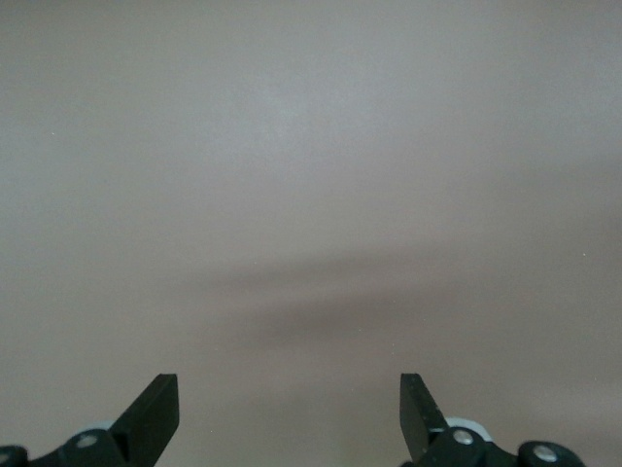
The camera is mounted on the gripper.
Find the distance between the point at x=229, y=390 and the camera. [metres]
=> 0.627 m
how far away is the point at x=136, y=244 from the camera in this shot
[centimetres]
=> 58.4 cm
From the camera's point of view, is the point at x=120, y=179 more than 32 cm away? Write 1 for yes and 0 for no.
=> 1
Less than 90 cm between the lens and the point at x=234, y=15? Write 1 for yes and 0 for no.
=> 1
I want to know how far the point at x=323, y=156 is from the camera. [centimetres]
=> 56.8 cm
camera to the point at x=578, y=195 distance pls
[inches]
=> 23.0 in
